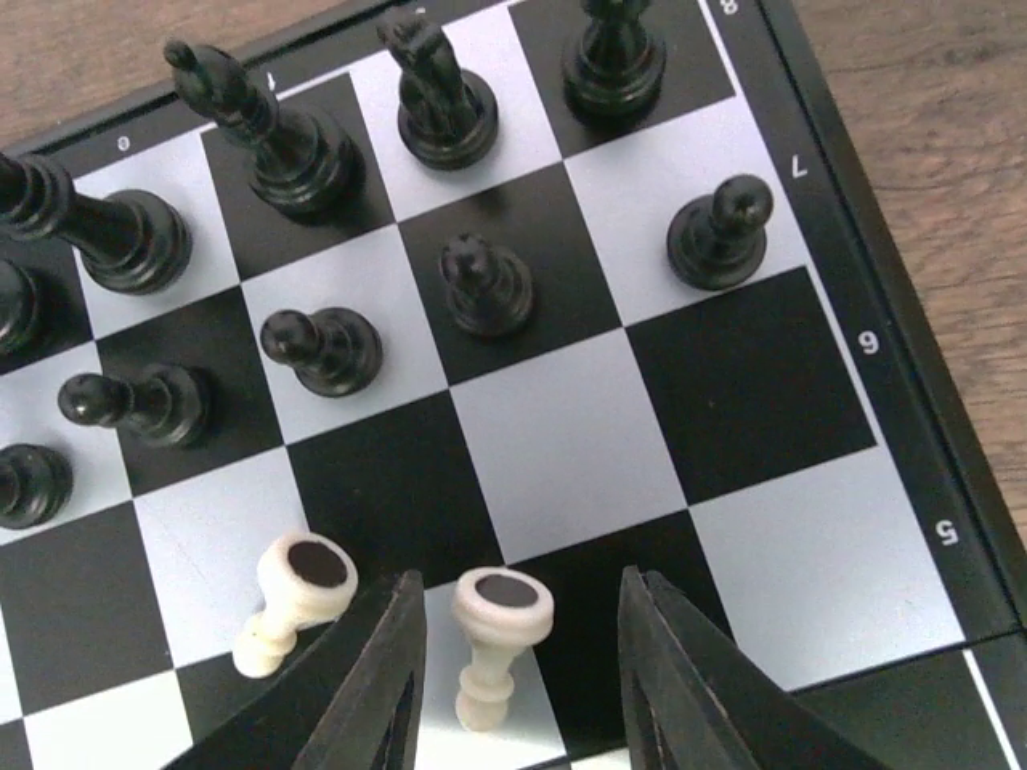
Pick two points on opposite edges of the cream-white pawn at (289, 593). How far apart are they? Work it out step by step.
Physical size ≈ 2.3 cm
Edge pixels: (237, 639), (341, 549)
Size in pixels = sqrt((341 - 237)^2 + (639 - 549)^2) = 138 px
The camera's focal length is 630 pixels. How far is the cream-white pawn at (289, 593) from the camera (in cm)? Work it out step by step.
Depth = focal length * physical size / size in pixels = 630 * 2.3 / 138 = 10.5 cm
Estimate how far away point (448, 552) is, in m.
0.107
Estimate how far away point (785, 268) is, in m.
0.104
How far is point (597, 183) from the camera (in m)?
0.109
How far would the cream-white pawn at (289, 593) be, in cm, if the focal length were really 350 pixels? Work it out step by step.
Depth = focal length * physical size / size in pixels = 350 * 2.3 / 138 = 5.8 cm
